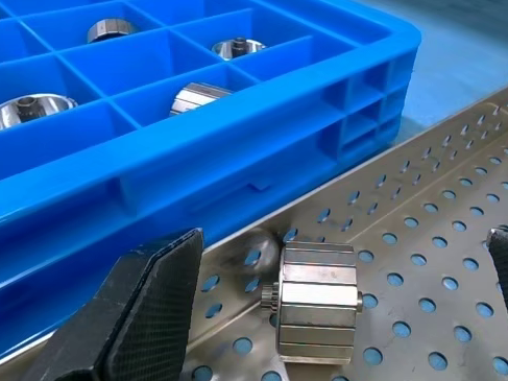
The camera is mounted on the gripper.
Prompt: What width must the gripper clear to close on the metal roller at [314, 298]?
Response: 3.1 centimetres

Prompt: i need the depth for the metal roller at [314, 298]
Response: 11.4 centimetres

